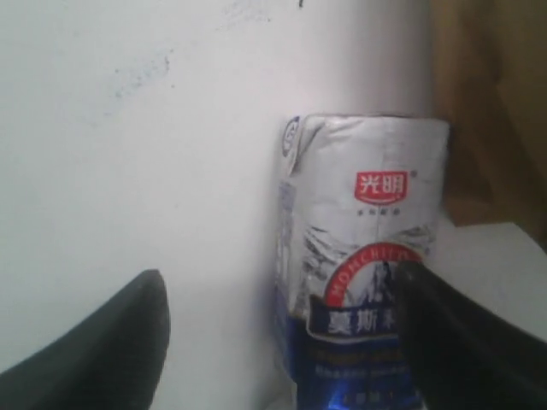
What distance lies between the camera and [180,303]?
16.8cm

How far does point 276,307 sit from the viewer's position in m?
0.164

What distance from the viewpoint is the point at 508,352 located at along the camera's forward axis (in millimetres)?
76

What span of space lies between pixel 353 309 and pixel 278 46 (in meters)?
0.097

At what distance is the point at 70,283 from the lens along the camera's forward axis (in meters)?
0.154

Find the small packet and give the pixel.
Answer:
(359, 257)

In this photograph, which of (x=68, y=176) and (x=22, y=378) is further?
(x=68, y=176)

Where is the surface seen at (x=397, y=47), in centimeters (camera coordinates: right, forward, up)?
(5.0, 17.1, 5.6)

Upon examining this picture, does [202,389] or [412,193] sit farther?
[202,389]

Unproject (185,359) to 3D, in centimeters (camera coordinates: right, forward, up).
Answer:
(-3.6, 17.3, -7.1)

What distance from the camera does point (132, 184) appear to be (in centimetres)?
15.3

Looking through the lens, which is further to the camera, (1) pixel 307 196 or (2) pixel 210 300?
(2) pixel 210 300

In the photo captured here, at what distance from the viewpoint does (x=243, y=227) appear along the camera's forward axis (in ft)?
0.552

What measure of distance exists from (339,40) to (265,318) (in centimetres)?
11.7

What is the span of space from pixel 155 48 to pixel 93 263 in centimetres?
8.0

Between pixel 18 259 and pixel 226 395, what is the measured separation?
0.329 feet

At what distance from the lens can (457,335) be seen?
86mm

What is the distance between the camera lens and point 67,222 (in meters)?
0.149
